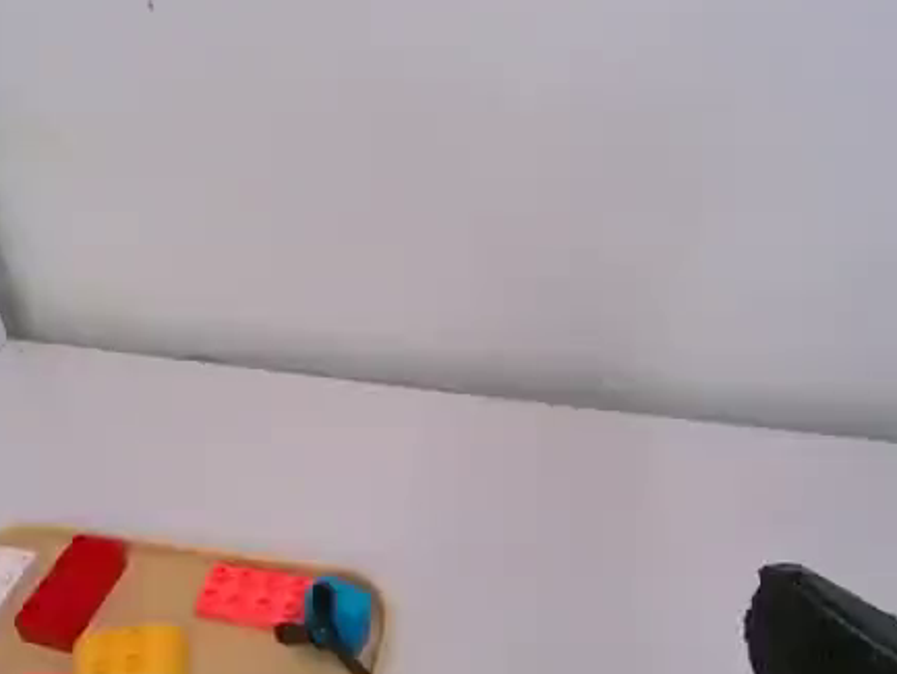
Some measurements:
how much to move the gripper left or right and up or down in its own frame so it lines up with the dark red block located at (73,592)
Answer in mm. 161 mm to the left, then 270 mm down
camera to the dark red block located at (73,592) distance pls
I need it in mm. 460 mm
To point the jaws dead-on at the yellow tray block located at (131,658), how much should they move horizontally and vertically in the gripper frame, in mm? 117 mm to the left, then 271 mm down
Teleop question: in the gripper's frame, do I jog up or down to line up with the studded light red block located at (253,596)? down
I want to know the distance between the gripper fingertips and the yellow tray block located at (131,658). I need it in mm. 374 mm
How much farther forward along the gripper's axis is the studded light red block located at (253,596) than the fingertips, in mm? 273 mm
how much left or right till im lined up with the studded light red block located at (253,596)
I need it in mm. 58 mm to the left
